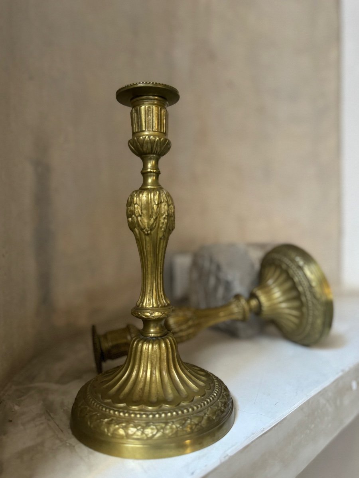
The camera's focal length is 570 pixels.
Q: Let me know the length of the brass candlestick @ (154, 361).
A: approx. 286 mm
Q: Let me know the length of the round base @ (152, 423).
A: approx. 118 mm
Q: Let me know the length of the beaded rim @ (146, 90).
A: approx. 47 mm
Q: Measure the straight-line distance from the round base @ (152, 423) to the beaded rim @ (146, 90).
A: approx. 245 mm
